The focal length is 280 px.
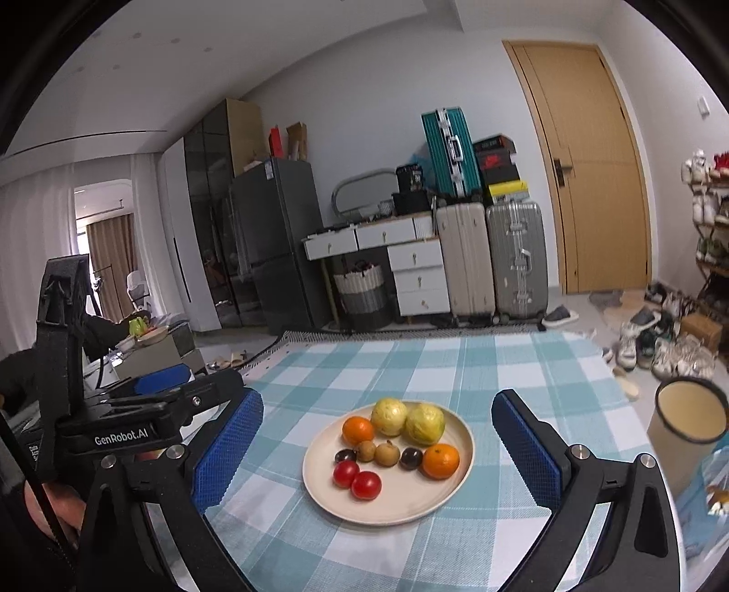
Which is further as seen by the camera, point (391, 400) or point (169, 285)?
point (169, 285)

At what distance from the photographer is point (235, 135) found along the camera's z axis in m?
1.915

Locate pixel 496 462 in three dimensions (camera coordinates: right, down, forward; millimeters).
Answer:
(132, 164, 260)

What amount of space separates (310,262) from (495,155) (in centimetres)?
155.3

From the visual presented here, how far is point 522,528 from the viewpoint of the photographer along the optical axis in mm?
172

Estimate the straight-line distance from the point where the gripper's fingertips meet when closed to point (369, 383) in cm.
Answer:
37.2

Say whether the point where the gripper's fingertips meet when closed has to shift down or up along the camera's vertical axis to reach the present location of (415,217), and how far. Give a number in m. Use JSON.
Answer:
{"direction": "up", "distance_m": 0.647}

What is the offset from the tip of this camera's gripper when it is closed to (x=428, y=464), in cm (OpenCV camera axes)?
(5.1, 11.7, 12.7)

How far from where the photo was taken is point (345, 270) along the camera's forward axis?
2155mm

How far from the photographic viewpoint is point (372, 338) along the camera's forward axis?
1.898 meters

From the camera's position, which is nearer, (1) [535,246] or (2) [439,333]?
(1) [535,246]

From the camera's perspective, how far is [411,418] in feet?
1.020

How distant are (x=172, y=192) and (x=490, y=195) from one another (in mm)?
3181

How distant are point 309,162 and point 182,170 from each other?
1520 millimetres

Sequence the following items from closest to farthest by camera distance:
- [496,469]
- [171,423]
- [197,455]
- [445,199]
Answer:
[197,455]
[171,423]
[496,469]
[445,199]

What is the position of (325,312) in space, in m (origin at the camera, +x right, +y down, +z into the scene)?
(-0.422, -0.022, 2.255)

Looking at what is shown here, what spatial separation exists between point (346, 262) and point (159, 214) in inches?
99.57

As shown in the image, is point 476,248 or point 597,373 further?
point 476,248

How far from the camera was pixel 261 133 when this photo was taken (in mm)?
2190

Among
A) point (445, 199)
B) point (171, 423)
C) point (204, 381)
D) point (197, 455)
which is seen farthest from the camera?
point (445, 199)

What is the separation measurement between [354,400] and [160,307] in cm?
333.0

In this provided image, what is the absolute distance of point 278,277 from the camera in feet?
6.915

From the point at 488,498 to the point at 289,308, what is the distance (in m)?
2.142

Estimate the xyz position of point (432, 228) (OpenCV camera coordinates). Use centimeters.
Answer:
(34.2, -54.1, 167.3)

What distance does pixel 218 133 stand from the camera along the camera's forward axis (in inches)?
74.85

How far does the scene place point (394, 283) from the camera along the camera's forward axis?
2.006 m

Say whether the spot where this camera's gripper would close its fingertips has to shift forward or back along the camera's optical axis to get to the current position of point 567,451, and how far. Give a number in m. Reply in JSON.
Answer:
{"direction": "back", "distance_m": 0.066}
